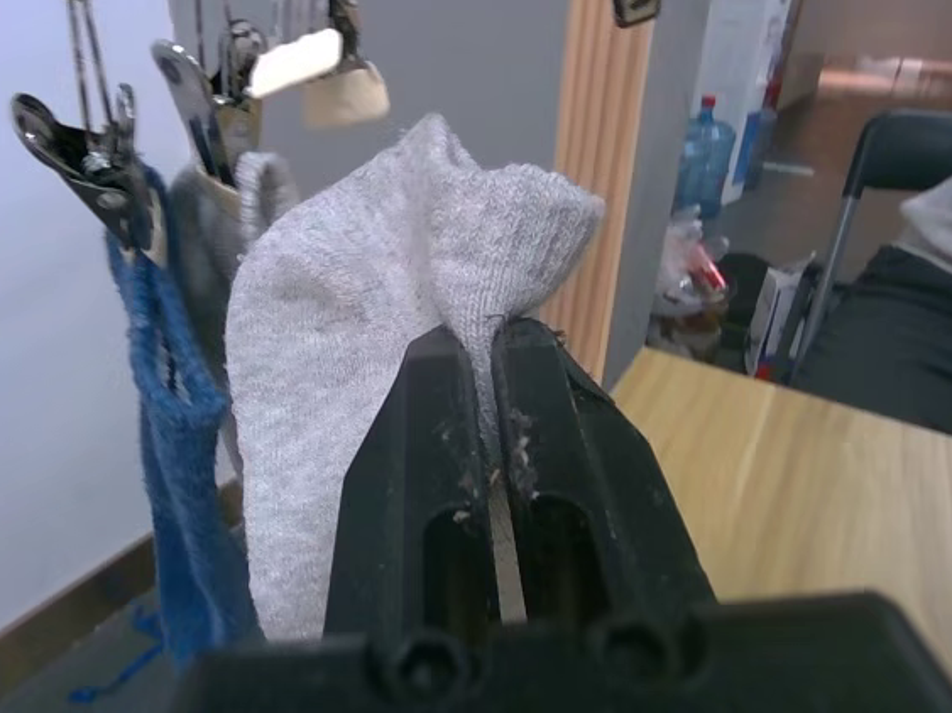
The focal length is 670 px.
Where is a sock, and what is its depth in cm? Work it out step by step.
Pixel: (381, 283)
Edge pixels: (260, 620), (461, 145)
Apparent size = √((461 - 260)² + (620 - 145)²) = 516 px
True size ≈ 9.2 cm
Distance from the camera = focal length · true size / apparent size = 670 · 9.2 / 516 = 11.9 cm
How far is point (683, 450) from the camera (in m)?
0.38
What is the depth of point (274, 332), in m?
0.13
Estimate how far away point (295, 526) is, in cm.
11.4
